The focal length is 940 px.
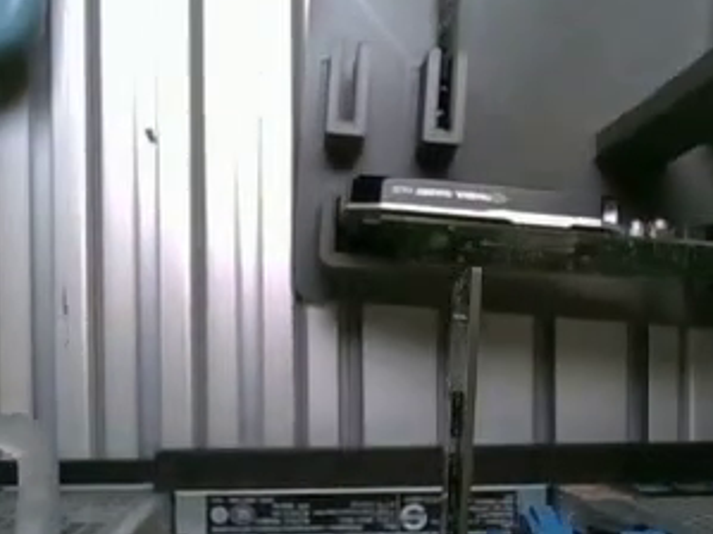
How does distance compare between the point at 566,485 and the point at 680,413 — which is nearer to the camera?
the point at 566,485

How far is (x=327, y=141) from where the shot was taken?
14.75 inches

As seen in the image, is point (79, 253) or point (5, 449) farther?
point (79, 253)

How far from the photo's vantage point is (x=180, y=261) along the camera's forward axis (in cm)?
37.4

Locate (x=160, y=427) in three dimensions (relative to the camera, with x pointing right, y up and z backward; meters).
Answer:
(-0.077, -0.063, -0.365)

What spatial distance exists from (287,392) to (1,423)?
0.153 m

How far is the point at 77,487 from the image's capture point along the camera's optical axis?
0.356m

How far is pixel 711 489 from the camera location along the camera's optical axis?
34.1 centimetres

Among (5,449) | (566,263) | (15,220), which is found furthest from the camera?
(15,220)

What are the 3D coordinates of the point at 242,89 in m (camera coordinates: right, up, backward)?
(-0.045, 0.069, -0.384)

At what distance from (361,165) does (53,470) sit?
0.185m

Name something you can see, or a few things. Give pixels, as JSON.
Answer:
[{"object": "ram", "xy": [463, 506]}]

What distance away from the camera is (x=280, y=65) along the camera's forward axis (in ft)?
1.268

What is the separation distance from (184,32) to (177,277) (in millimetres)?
97

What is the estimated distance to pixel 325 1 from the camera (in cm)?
38.3

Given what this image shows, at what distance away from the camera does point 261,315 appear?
1.227ft

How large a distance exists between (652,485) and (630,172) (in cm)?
12.6

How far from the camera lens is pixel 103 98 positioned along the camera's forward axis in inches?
14.93
